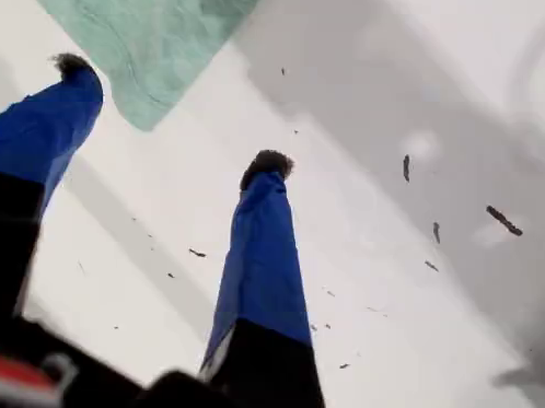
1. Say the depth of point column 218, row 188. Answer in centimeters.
~27.0cm
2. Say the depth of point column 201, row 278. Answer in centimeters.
~30.7cm
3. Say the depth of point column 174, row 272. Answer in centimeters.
~31.8cm
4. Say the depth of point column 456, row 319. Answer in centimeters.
~23.6cm
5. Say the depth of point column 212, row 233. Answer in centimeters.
~28.7cm
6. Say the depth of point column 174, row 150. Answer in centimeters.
~27.4cm
